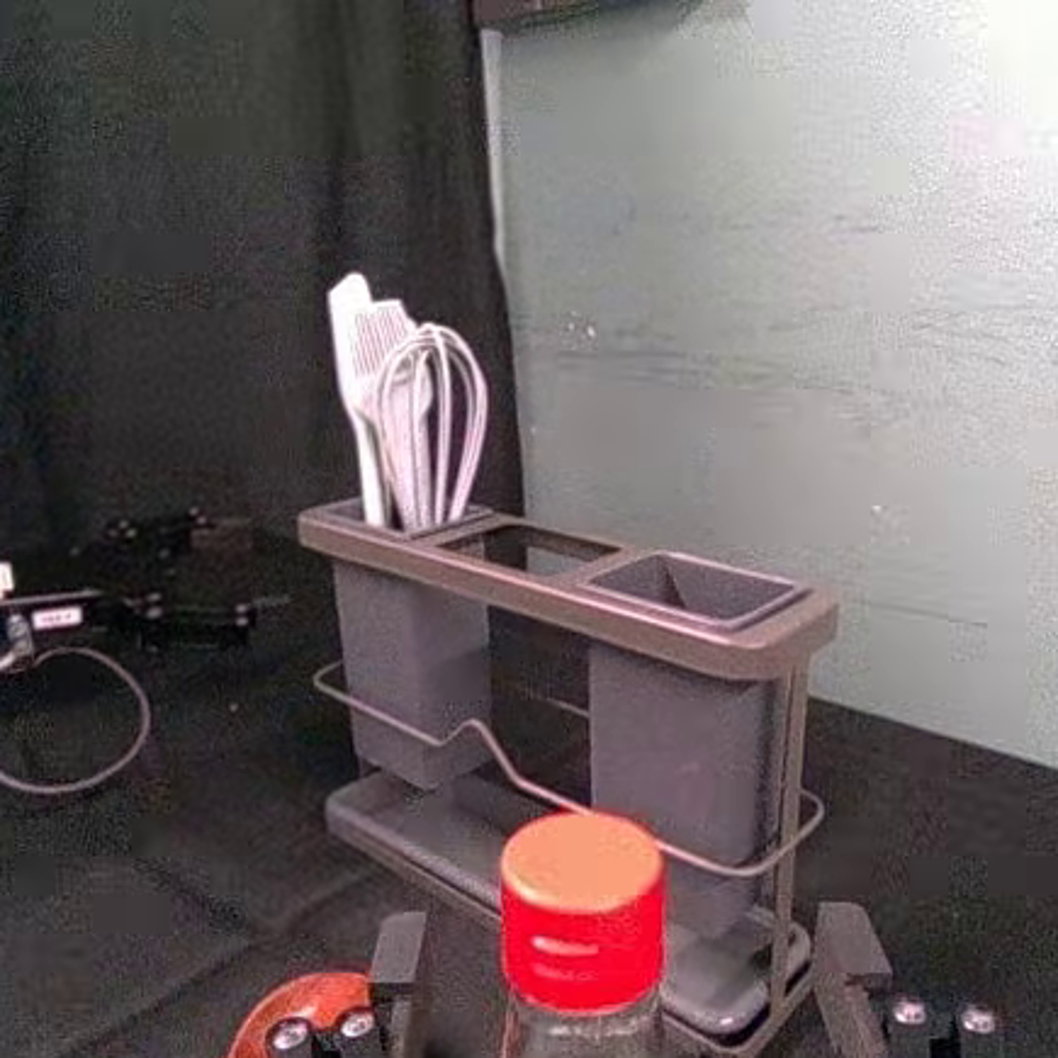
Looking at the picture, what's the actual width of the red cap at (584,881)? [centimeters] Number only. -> 2.8
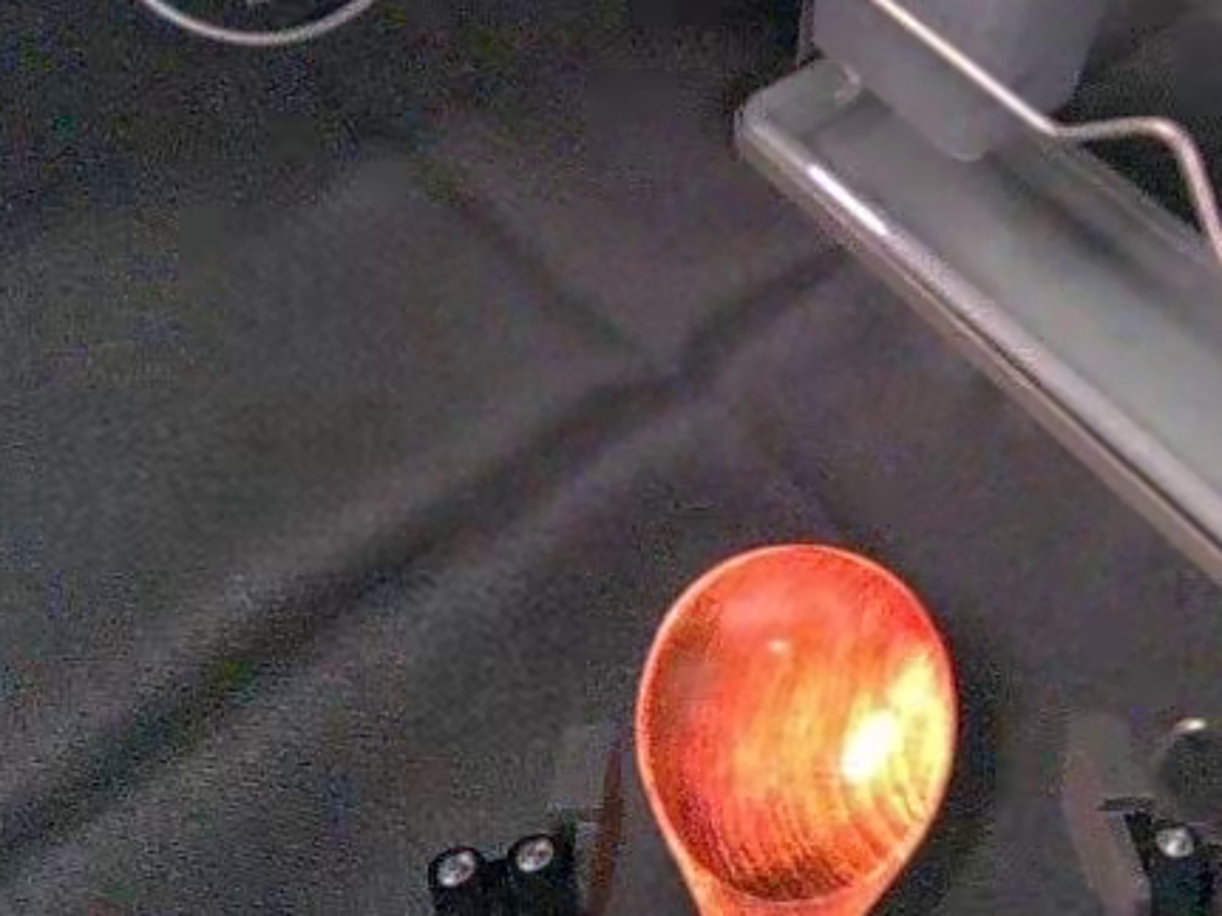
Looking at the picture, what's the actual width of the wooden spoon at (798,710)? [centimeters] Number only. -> 6.0
